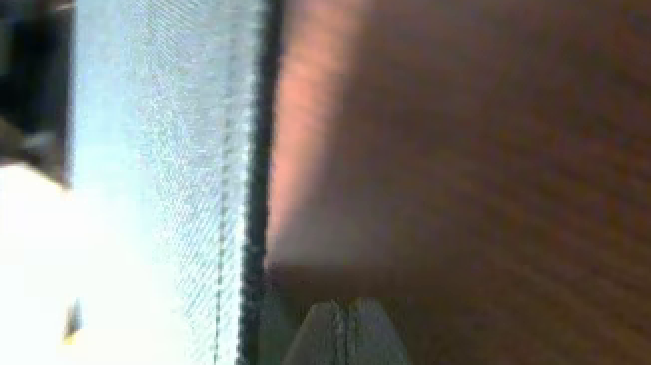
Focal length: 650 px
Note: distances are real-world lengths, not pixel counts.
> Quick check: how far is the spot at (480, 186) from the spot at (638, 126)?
~5.0 centimeters
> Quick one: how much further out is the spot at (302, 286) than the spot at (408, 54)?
~5.1 centimeters
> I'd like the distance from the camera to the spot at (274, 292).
~28.8 centimeters
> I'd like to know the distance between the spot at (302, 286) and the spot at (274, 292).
~2.6 centimeters
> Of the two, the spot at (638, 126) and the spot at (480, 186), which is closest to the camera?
the spot at (638, 126)
